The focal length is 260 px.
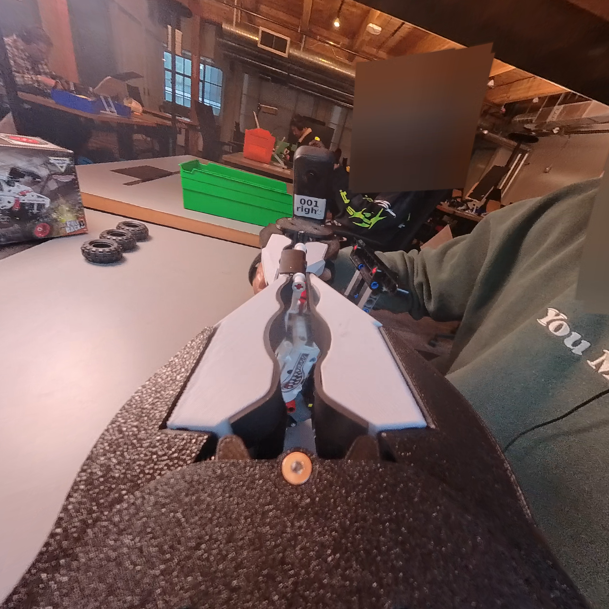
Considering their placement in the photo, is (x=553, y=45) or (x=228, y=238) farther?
(x=553, y=45)

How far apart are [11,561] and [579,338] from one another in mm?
416

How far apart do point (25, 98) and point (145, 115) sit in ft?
5.133

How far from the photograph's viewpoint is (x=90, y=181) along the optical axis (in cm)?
65.6

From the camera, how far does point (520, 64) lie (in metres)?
3.177

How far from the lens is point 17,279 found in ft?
1.146

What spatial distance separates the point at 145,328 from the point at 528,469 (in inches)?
16.21

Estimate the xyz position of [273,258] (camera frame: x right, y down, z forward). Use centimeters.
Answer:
(-3.1, -4.4, 24.7)

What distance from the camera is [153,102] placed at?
13.186ft

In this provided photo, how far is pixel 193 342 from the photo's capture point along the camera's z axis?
0.088 meters

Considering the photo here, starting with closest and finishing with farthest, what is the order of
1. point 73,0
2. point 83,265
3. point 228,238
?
point 83,265 < point 228,238 < point 73,0

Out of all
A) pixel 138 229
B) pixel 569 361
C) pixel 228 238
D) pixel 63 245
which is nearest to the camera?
pixel 569 361

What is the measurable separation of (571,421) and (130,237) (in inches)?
25.10

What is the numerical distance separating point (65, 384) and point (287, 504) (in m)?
0.307

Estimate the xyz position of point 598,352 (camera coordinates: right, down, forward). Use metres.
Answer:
(0.218, 0.035, 0.193)

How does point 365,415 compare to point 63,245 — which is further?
point 63,245

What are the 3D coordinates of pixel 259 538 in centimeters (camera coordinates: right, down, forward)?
(-0.8, 3.9, 4.3)

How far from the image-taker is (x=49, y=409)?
0.227 metres

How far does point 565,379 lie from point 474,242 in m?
0.244

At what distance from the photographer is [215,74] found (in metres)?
4.945

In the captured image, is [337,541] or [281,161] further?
[281,161]

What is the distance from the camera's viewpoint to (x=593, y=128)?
14.523 feet

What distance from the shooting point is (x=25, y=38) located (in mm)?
2439
